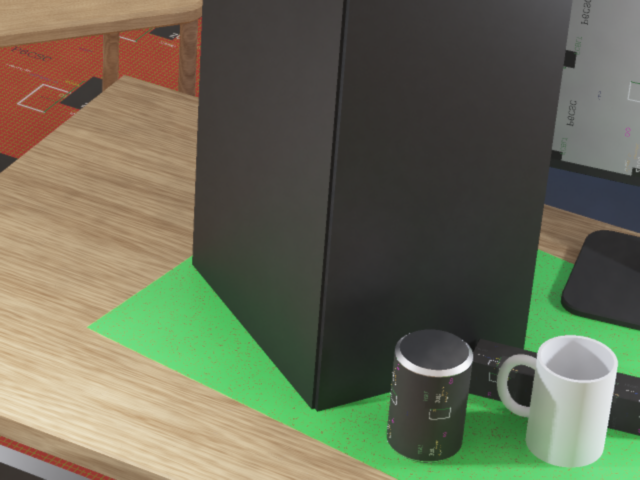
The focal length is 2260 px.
Operator: Where along the depth axis is the can @ column 429, row 395, counting from the camera? I need it in metres. Answer in JSON.
Robot: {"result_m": 2.12}
Operator: Less than 5 meters between the lens and the mug @ column 565, row 399? Answer in JSON.
Robot: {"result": true}
Operator: Give me the depth of the spot at column 344, row 299. I need it in metres. Answer in JSON.
Robot: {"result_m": 2.16}
Operator: what is distance of the spot at column 299, row 443 to the camera
I need it in metres. Answer in JSON.
Robot: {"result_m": 2.18}
Operator: Please tell me the depth of the spot at column 586, row 355 as seen from the camera. I need it in metres. Answer in JSON.
Robot: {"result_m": 2.19}
Operator: From the mug @ column 565, row 399, how far is the can @ column 429, row 395? I need it in metres. Answer in JSON.
Robot: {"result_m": 0.13}
Operator: Say the depth of the spot at column 367, row 282. I need it in metres. Answer in JSON.
Robot: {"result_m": 2.16}
Operator: Estimate, in the real 3D scene, the distance from the spot at column 222, row 197 to the spot at column 574, row 436. I need it in metres. Answer in JSON.
Robot: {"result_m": 0.44}
